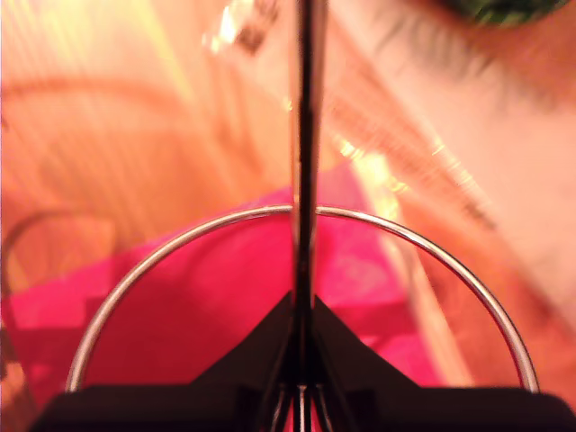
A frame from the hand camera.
Between the spot at pixel (434, 405) and the spot at pixel (92, 351), the one that comes first in depth is the spot at pixel (434, 405).
Between the spot at pixel (11, 369) and the spot at pixel (362, 364), the one that comes first in depth is the spot at pixel (362, 364).
The spot at pixel (27, 256) lies at roughly 164 mm from the camera.
